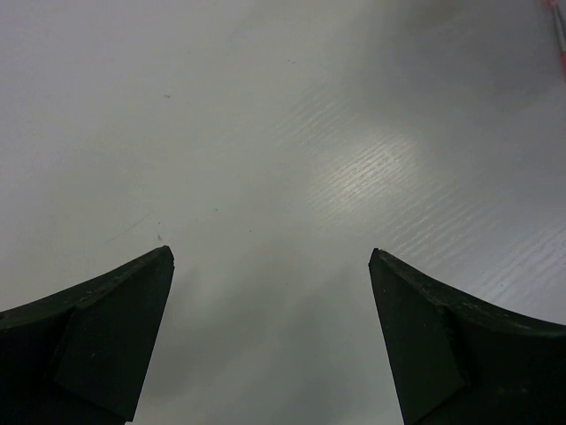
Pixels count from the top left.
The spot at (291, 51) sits 0.228 m from the camera.
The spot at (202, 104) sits 0.228 m from the camera.
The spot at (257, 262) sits 0.216 m from the camera.
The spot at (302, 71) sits 0.226 m from the camera.
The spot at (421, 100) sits 0.219 m from the camera.
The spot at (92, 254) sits 0.224 m from the camera.
